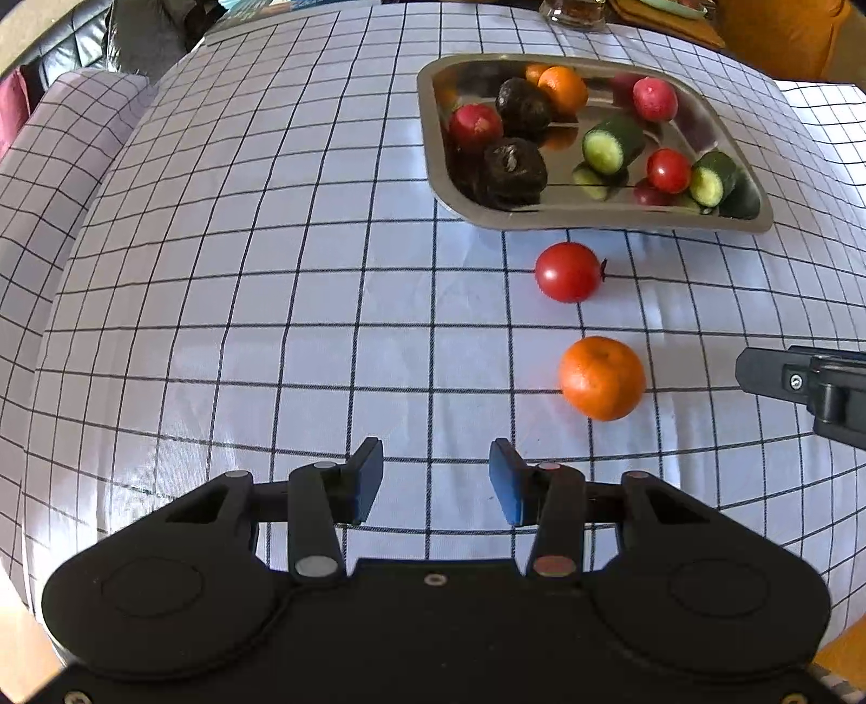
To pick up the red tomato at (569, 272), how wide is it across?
~1.3 in.
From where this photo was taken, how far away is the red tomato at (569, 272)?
~7.8 in.
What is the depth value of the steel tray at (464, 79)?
~10.4 in.
